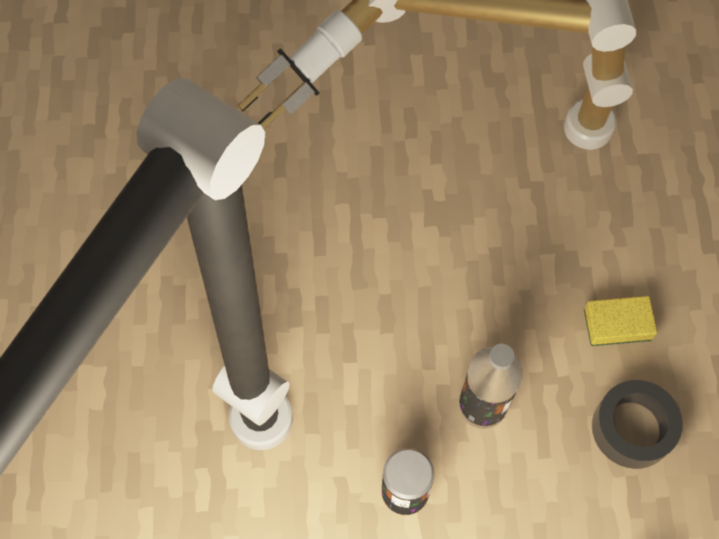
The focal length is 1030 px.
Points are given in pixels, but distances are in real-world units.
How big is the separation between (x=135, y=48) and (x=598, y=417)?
0.954 meters

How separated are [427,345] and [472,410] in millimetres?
144

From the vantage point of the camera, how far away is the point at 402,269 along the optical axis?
1555mm

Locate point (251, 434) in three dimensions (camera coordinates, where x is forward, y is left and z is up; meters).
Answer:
(1.418, 0.149, -0.227)

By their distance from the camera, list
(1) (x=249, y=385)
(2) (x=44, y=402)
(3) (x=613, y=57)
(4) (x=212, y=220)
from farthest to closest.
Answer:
1. (3) (x=613, y=57)
2. (1) (x=249, y=385)
3. (4) (x=212, y=220)
4. (2) (x=44, y=402)

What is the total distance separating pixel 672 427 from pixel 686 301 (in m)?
0.218

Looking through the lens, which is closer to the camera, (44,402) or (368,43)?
(44,402)

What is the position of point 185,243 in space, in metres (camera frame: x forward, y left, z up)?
(1.572, 0.266, 0.039)

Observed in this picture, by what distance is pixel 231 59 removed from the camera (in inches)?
67.16

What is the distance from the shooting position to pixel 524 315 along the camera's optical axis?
5.000ft

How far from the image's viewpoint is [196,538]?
1397 mm

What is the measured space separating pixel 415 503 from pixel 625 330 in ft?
1.327

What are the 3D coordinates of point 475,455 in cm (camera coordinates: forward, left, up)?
(144.1, -16.3, -26.0)

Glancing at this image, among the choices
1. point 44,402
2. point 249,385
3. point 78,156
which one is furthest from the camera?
point 78,156

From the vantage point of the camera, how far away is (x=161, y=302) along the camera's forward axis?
60.39 inches

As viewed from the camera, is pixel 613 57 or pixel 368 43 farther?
pixel 368 43

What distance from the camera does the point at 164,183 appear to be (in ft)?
2.513

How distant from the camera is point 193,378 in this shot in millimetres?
1487

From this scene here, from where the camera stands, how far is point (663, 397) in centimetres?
142.4

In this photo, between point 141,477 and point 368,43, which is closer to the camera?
point 141,477

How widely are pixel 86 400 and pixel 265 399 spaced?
1.115 feet

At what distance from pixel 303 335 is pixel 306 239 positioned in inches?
6.14

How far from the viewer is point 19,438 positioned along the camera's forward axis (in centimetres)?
76.2
